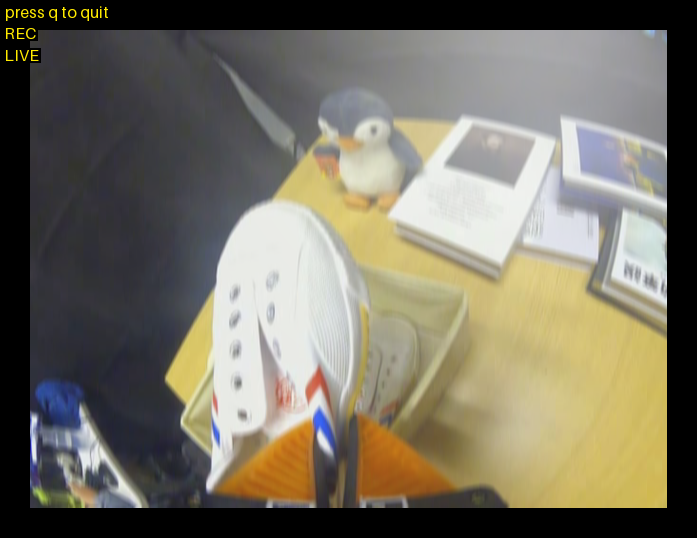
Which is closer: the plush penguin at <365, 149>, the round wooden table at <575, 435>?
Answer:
the round wooden table
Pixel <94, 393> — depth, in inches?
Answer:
about 26.6 inches
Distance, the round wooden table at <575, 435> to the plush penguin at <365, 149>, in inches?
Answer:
about 20.4 inches
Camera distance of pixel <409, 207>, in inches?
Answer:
about 16.8 inches
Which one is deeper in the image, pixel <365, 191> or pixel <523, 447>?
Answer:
pixel <365, 191>
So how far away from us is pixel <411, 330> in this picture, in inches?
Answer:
about 14.8 inches
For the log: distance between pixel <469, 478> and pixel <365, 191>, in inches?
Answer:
about 19.9 inches
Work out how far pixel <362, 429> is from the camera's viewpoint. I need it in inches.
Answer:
about 4.4 inches
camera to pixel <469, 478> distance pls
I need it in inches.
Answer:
about 10.8 inches
